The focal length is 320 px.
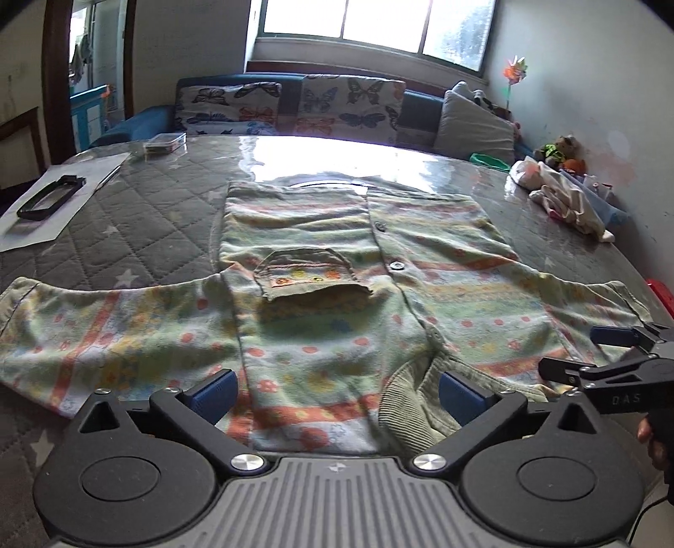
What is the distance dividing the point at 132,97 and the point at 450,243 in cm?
221.7

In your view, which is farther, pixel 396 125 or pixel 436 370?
pixel 396 125

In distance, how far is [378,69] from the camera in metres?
2.044

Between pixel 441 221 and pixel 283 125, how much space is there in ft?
5.266

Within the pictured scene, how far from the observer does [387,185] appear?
0.428 metres

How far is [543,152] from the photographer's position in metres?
1.632

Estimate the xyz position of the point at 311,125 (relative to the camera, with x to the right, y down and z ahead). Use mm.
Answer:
(-164, -971, 1586)

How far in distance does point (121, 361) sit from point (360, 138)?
5.745 ft

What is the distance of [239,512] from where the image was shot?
44mm

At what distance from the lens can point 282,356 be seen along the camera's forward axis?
18.1 cm

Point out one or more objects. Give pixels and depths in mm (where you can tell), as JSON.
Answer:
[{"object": "table", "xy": [160, 228], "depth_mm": 280}, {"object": "clear box", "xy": [164, 143]}, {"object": "corduroy collar", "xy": [411, 405], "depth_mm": 164}, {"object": "chest pocket", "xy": [314, 280], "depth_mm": 238}]

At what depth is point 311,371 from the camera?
0.179 m

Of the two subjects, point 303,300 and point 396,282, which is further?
point 396,282

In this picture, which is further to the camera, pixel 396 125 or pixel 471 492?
pixel 396 125

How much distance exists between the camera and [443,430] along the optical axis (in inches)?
6.36

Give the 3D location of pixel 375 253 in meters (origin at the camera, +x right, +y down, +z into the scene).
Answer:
(0.033, -0.040, 0.292)

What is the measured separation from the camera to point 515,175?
0.607 meters

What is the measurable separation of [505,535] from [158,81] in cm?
228.5
